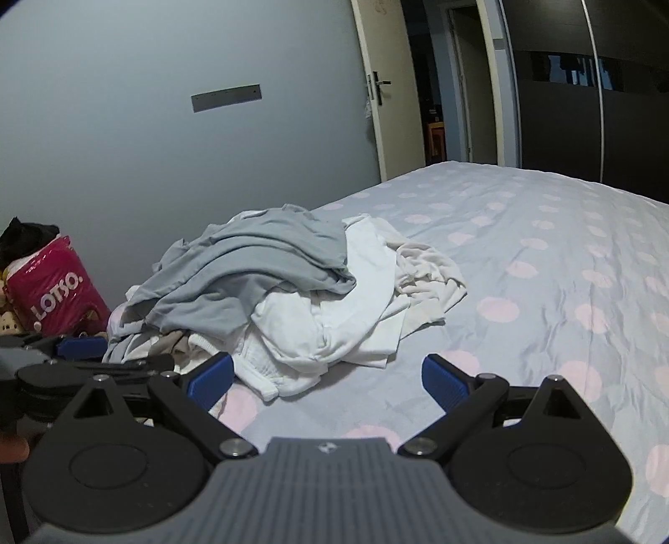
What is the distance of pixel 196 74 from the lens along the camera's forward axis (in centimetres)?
128.0

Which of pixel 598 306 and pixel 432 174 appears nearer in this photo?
pixel 598 306

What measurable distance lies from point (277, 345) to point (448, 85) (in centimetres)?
370.6

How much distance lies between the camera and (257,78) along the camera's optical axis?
1.490 metres

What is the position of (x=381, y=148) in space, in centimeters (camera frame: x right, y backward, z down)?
(36.5, -203.4, -93.3)

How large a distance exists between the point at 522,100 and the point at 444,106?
1.558 meters

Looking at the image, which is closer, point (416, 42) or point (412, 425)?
point (412, 425)

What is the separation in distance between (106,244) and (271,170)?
100.1 cm

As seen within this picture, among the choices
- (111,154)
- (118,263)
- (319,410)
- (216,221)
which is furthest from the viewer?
(216,221)

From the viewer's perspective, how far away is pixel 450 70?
274.6 cm

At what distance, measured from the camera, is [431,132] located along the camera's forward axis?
3508 millimetres

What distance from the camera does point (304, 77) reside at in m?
1.649

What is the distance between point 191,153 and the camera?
1.416 metres

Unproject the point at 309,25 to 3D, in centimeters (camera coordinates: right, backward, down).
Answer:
(-12.4, -151.4, -164.8)

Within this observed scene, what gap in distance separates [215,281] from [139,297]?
6.20 inches

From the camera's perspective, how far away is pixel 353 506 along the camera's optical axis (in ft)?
0.131

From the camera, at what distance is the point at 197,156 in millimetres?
1443

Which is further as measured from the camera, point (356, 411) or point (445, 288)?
point (445, 288)

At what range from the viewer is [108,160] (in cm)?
114.8

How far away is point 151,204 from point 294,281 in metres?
1.300

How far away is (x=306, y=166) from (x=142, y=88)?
1097 millimetres

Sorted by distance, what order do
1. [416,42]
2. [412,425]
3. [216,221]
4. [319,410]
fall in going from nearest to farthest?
[412,425], [319,410], [216,221], [416,42]

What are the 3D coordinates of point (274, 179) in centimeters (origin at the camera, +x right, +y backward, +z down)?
(-31.3, -175.9, -60.1)
